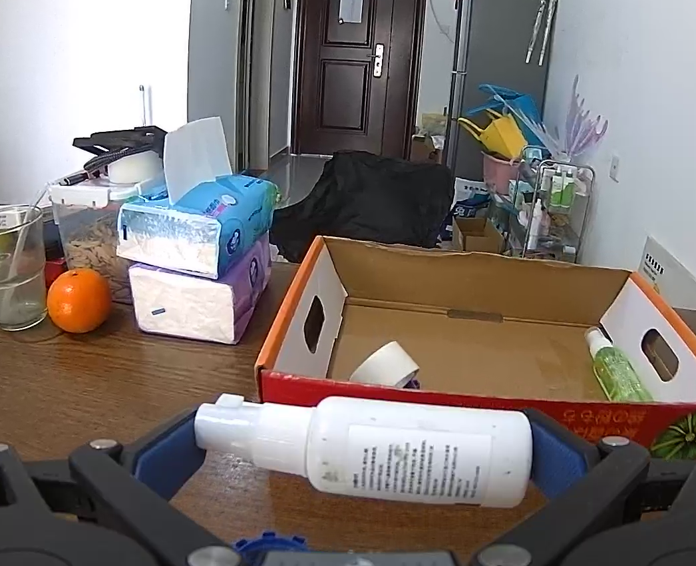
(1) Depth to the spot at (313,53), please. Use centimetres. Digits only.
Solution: 434.2
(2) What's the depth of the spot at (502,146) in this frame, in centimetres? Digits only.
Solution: 246.0
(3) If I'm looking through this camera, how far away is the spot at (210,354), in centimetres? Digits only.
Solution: 41.4
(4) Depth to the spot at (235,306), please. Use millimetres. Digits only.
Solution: 419
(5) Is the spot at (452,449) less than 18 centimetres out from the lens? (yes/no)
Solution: yes
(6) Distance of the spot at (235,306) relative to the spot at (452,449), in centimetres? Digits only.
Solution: 32.9
